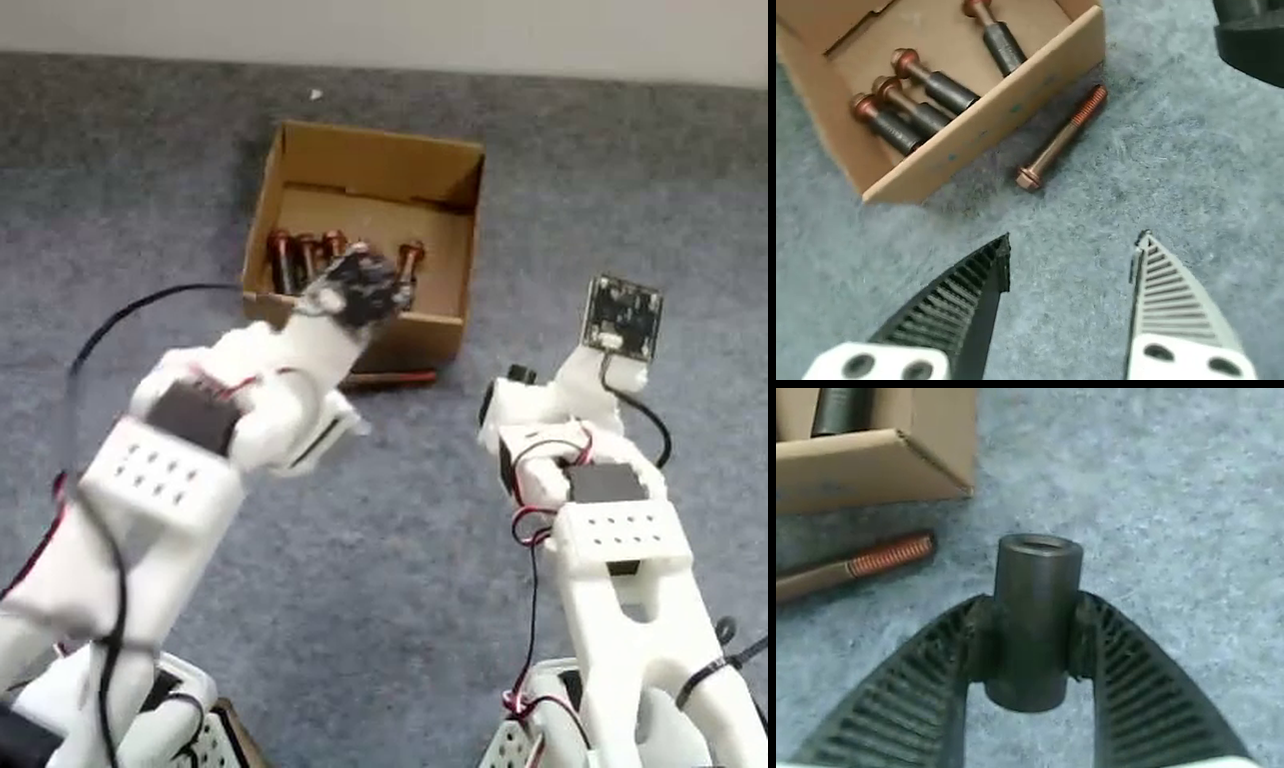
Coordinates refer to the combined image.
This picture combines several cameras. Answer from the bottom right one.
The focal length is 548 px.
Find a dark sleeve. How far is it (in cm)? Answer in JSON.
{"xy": [1037, 578], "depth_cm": 11.1}
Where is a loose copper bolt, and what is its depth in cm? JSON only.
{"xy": [822, 578], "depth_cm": 18.4}
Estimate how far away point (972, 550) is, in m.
0.186
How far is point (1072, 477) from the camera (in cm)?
18.5
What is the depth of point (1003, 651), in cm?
11.5
